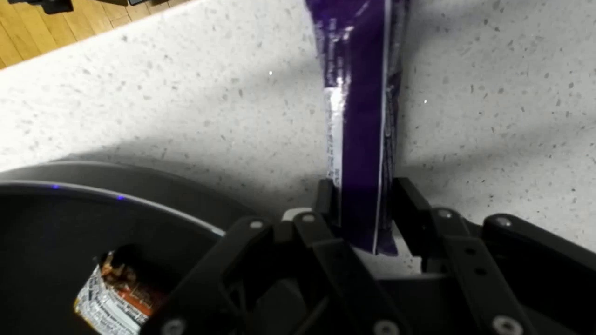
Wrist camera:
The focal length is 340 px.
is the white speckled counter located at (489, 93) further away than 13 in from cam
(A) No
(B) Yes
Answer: A
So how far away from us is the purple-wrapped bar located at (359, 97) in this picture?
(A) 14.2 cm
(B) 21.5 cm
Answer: A
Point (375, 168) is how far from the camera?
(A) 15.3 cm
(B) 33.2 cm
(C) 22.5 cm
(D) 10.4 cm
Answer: A
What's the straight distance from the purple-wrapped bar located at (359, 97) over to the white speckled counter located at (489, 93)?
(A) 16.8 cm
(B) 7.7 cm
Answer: B
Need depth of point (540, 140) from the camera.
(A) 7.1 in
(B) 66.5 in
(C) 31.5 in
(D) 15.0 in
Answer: A
